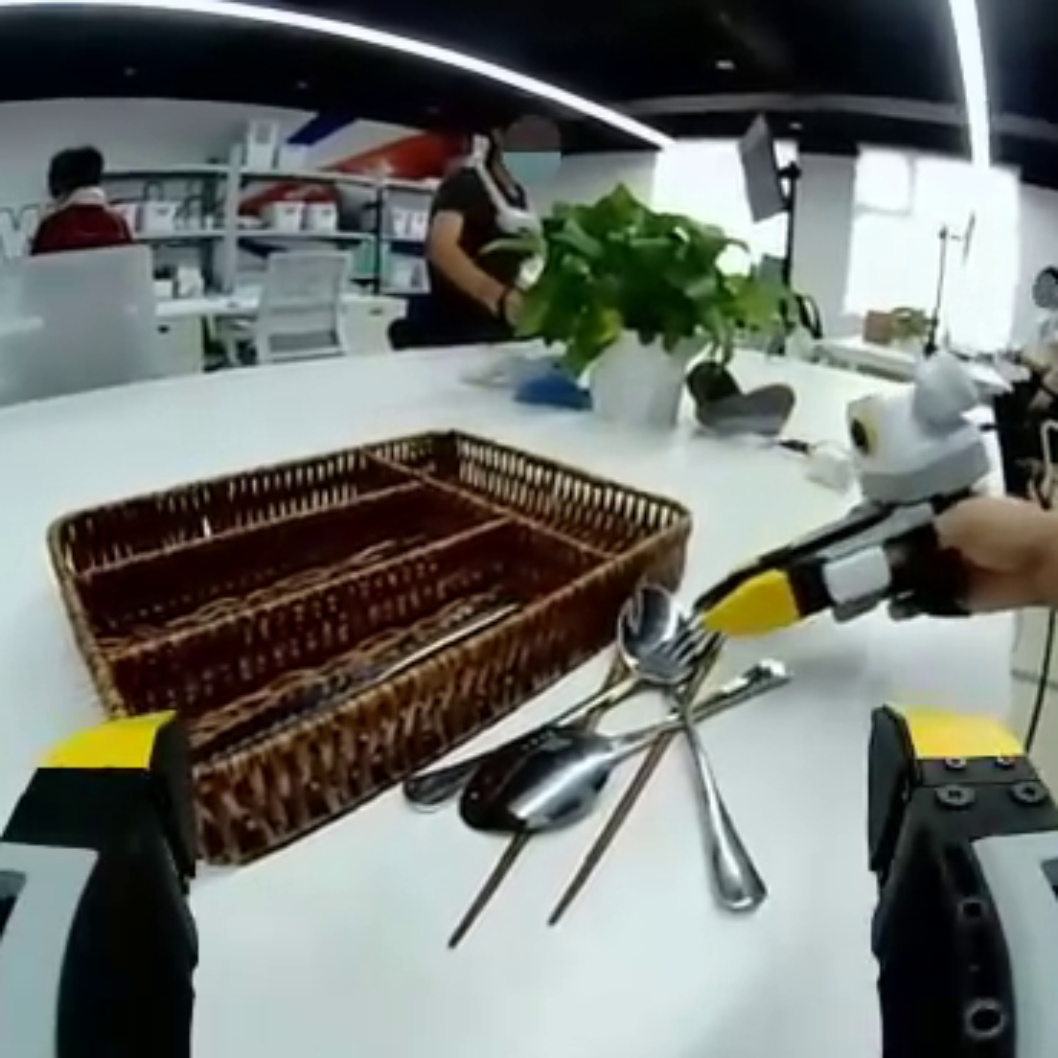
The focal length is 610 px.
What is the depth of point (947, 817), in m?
0.060
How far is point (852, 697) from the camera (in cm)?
28.1
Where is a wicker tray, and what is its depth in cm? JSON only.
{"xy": [159, 576], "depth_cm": 29.2}
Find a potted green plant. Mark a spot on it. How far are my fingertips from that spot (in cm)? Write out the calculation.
Where the fingertips would meet: pixel (493, 696), depth ~ 12.4 cm
Potted green plant: pixel (633, 294), depth ~ 71.3 cm
Forward = object depth - fingertip depth = 71.3 - 12.4 = 58.9 cm
Right of the fingertips ~ 15.9 cm
Down from the fingertips ~ -25.5 cm
Distance = sqrt(forward**2 + right**2 + down**2) = sqrt(58.9**2 + 15.9**2 + (-25.5)**2) = 66.1 cm
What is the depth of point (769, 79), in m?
3.381
